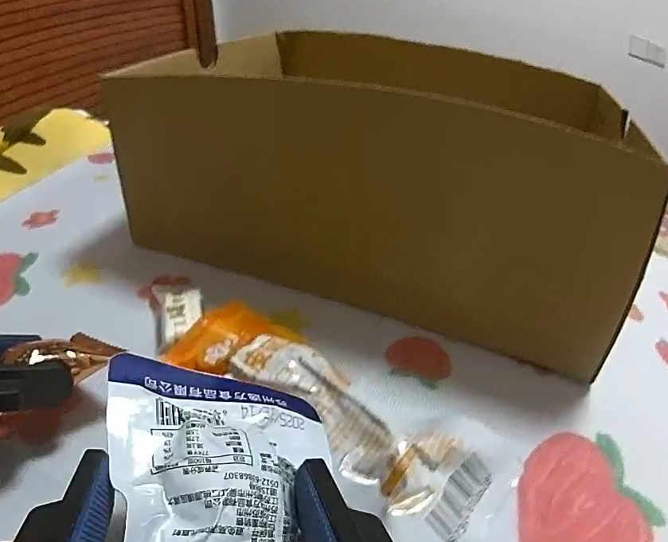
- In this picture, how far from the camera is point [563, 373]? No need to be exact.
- 24 cm
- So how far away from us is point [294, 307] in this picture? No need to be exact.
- 27 cm
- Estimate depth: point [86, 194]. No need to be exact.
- 40 cm
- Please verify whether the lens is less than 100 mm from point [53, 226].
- Nope
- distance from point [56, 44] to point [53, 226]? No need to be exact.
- 70 cm
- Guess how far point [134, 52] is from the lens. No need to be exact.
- 103 cm
